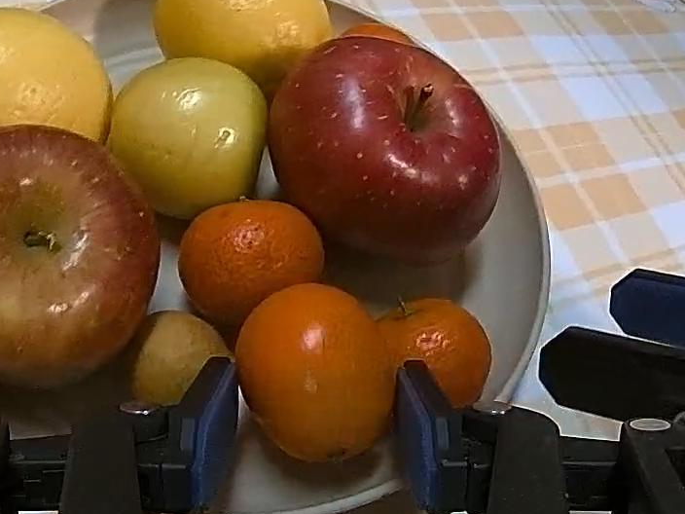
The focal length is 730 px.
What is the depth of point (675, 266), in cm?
25.3
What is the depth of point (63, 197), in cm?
15.0
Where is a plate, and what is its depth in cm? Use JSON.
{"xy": [502, 272], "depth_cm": 21.5}
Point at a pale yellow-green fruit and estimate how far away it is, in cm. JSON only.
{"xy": [189, 122], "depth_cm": 19.2}
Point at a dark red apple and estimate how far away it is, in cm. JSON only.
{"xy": [383, 144], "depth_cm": 18.1}
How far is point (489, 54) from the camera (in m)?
0.309
